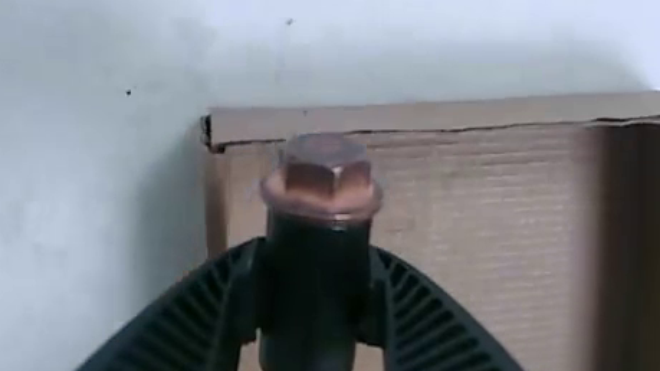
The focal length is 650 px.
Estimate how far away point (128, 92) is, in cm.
19.0
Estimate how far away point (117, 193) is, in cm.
19.5
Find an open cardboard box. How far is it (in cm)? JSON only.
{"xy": [508, 227], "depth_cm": 21.7}
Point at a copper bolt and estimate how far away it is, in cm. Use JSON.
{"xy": [322, 177], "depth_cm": 11.0}
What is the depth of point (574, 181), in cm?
21.6
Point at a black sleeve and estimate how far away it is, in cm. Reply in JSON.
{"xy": [309, 307], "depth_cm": 11.9}
